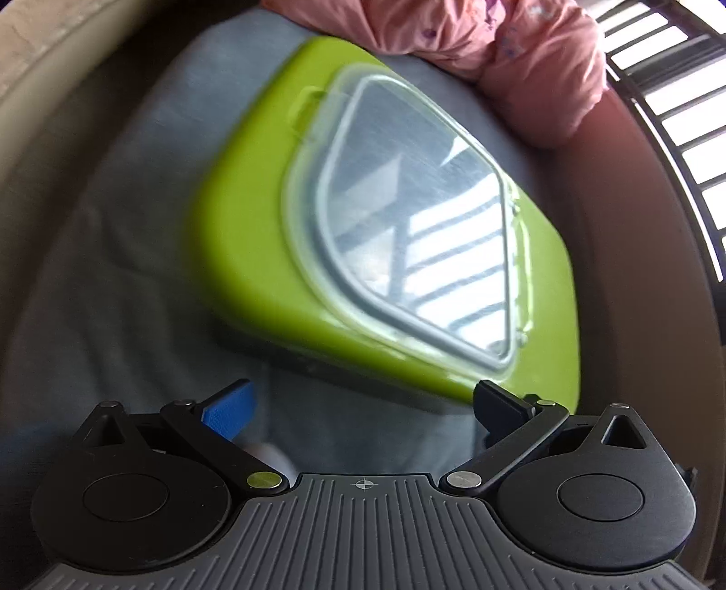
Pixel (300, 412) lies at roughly 27 centimeters from the camera.
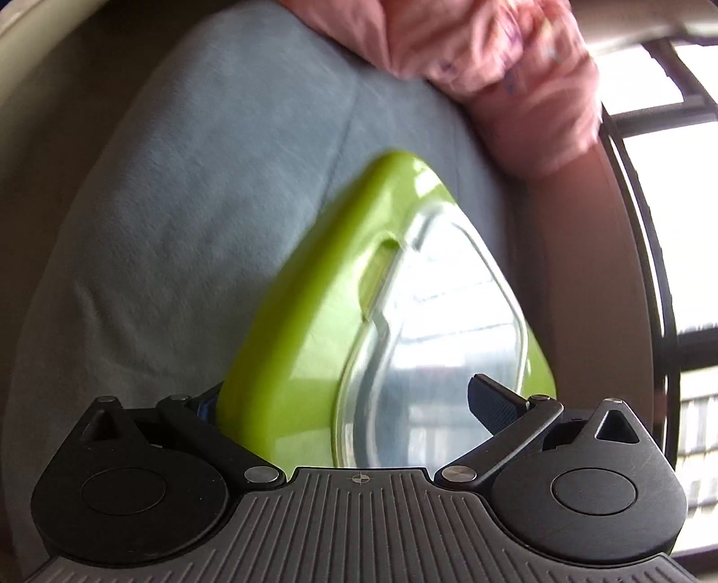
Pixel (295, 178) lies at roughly 30 centimeters from the camera.
